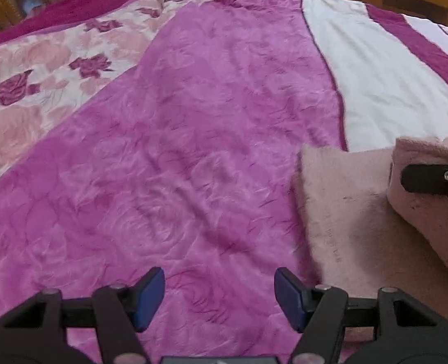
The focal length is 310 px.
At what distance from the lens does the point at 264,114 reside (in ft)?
1.364

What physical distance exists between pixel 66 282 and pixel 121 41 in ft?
1.957

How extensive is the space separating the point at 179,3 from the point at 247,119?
2.324ft

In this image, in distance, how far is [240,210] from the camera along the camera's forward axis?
27.2 centimetres

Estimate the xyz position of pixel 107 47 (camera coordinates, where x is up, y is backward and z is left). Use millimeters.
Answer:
(299, -591, 253)

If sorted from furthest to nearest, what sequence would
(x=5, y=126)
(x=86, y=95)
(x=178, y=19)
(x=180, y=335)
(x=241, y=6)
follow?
(x=241, y=6)
(x=178, y=19)
(x=86, y=95)
(x=5, y=126)
(x=180, y=335)

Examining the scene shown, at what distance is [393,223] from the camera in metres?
0.249

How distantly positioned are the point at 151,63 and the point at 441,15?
248.1cm

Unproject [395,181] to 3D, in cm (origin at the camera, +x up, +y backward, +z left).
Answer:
(0.2, -23.2, -14.7)

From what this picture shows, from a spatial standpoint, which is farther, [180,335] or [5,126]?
[5,126]

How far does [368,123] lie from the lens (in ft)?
1.293

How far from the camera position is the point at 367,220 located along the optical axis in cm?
25.5

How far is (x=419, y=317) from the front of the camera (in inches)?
2.76

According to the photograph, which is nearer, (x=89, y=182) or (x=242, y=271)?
(x=242, y=271)

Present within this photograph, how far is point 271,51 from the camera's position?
597 mm

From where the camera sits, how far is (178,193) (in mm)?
294

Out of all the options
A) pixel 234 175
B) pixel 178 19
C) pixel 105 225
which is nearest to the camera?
pixel 105 225

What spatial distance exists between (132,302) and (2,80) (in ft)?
1.691

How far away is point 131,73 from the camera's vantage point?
521 mm

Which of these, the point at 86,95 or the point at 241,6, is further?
the point at 241,6

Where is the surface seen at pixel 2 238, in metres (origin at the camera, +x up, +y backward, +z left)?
(-0.053, -0.238, 0.218)

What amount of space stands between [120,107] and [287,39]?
44.7 cm

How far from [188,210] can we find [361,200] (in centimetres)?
16.8
